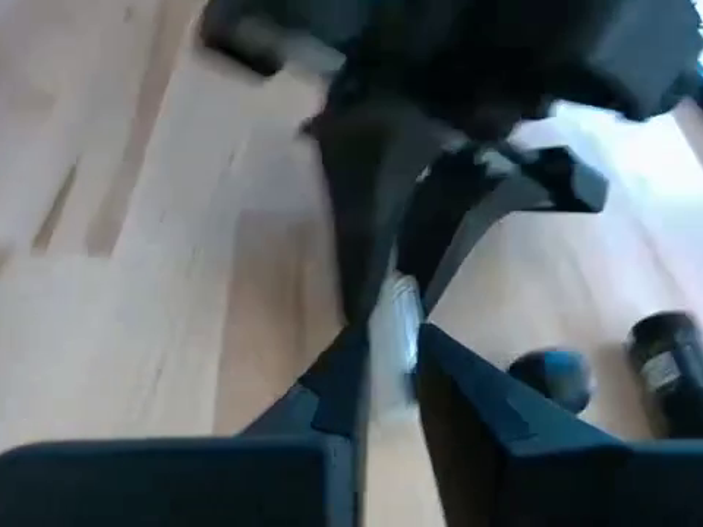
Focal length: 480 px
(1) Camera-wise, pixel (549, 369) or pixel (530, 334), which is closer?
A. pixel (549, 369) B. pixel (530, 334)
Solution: A
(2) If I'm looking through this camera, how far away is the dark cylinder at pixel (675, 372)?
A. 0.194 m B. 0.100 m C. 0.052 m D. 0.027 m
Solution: A
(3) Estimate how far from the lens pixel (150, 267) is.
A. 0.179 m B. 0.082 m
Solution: A
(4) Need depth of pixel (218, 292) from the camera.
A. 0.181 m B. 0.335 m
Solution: A
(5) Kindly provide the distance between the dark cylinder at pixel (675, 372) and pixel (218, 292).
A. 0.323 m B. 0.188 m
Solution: B
